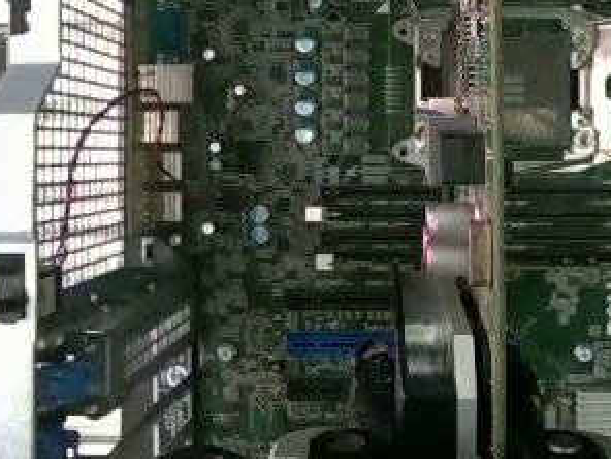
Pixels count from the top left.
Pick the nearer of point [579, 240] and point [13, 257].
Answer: point [13, 257]
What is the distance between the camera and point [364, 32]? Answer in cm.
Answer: 36.4 cm
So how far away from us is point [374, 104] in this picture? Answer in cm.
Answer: 37.0 cm
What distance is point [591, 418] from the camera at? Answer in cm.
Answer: 36.3 cm
